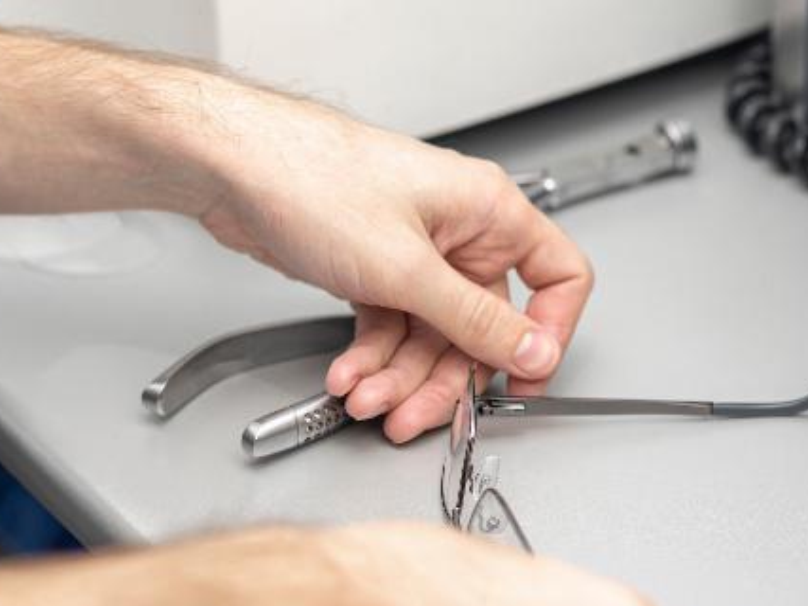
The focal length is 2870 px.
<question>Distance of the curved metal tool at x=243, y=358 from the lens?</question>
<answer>~81.1cm</answer>
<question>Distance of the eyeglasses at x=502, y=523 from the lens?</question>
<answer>~74.9cm</answer>
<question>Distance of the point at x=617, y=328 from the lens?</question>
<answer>~83.5cm</answer>
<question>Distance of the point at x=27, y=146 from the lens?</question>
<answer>~81.5cm</answer>
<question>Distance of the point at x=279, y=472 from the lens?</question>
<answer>~77.3cm</answer>
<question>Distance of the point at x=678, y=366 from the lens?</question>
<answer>~81.5cm</answer>
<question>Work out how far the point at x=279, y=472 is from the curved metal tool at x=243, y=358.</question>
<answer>~5.2cm</answer>
